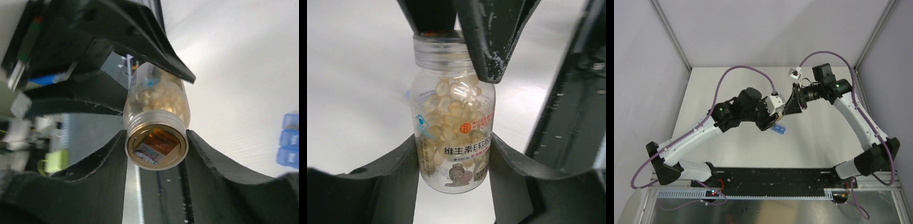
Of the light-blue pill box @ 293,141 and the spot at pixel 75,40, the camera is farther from the light-blue pill box @ 293,141.
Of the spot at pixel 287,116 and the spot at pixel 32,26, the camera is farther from the spot at pixel 287,116.
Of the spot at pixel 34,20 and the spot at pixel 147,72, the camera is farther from the spot at pixel 147,72.
